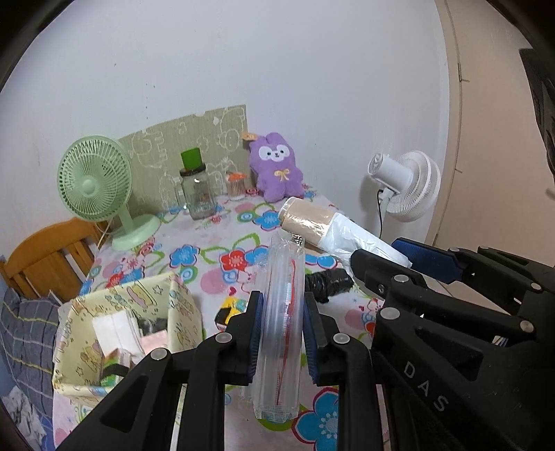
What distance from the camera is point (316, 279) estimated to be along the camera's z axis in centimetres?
30.8

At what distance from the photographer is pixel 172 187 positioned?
61.0cm

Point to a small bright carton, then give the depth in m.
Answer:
(230, 308), 0.283 m

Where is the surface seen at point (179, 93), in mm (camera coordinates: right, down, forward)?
(-291, -434, 458)

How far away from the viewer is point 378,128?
717 millimetres

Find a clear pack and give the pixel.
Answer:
(283, 326)

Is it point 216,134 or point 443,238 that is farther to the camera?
point 443,238

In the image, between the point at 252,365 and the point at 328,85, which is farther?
the point at 328,85

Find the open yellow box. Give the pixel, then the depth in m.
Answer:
(180,305), 0.221 m

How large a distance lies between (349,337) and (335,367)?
14 mm

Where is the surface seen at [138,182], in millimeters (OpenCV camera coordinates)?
(-451, -193, 557)

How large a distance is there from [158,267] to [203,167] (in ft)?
0.89

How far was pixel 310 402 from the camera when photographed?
0.19 m

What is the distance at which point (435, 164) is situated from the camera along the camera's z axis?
0.59 m

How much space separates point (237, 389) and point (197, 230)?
399 millimetres

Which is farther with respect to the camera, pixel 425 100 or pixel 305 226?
pixel 425 100

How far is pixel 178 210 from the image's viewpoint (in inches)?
24.49

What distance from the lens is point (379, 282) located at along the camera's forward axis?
98mm

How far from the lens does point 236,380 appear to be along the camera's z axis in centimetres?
6.6

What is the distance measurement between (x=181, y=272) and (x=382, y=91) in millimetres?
930
